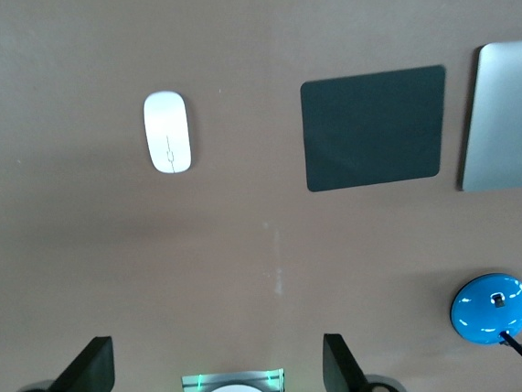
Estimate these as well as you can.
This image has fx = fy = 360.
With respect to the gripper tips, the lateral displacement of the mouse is 97 mm to the left.
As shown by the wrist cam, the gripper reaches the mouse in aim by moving up.
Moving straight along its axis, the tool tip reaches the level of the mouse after 339 mm.
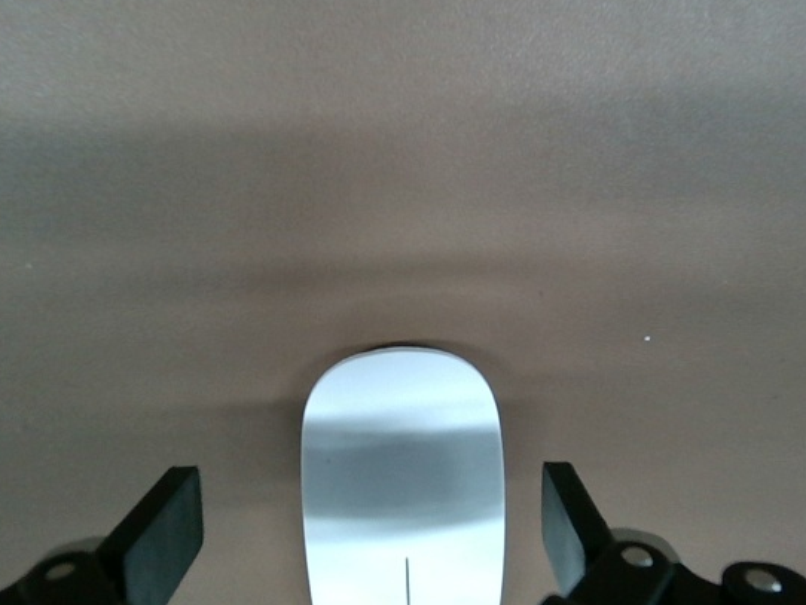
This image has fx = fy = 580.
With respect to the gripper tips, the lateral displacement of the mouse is 8 mm to the right.
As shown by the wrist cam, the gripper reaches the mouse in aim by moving up.
